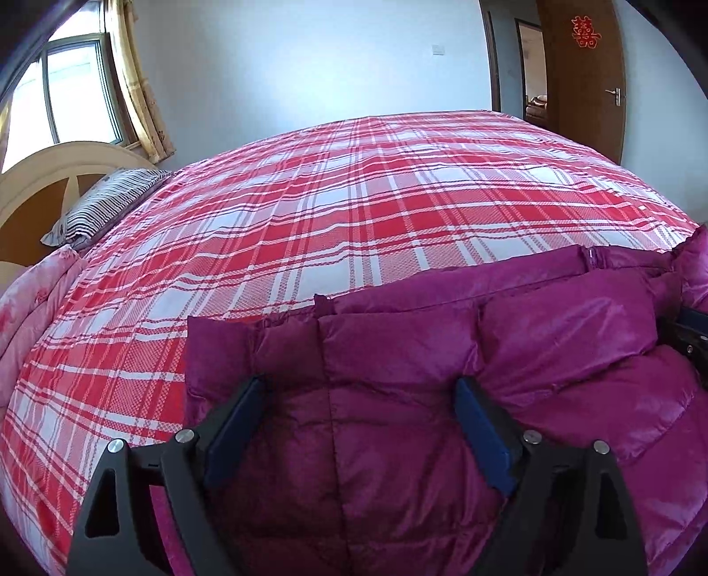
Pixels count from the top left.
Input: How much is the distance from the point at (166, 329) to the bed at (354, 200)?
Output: 24.7 cm
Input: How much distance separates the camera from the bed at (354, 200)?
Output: 30.9 cm
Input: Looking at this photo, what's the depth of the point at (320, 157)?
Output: 50.2 cm
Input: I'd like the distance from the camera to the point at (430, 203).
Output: 27.3 cm
